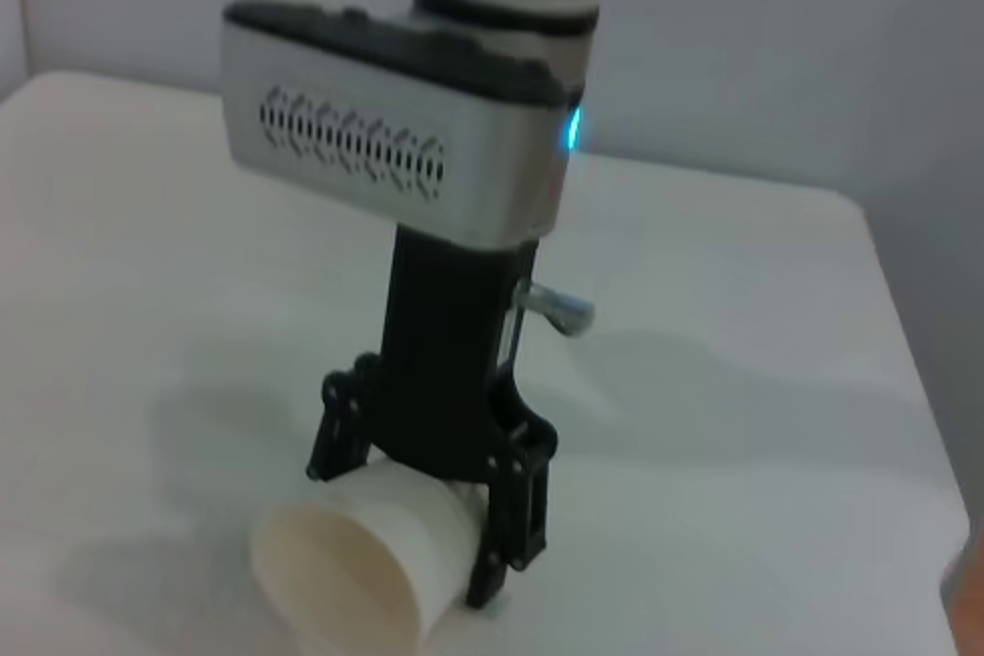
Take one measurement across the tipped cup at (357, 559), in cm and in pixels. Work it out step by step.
Physical span ≈ 7.4 cm
Edge pixels: (302, 635), (420, 474)
Apparent span = √((420 − 302)² + (635 − 474)²) = 200 px
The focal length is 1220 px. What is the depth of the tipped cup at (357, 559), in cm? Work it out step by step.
Distance = focal length × physical span ÷ apparent span = 1220 × 7.4 ÷ 200 = 45.1 cm
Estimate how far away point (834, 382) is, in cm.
66.4
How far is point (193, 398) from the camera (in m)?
0.576
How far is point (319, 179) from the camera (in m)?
0.368
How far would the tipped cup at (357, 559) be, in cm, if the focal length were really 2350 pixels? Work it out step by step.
Distance = focal length × physical span ÷ apparent span = 2350 × 7.4 ÷ 200 = 87.0 cm
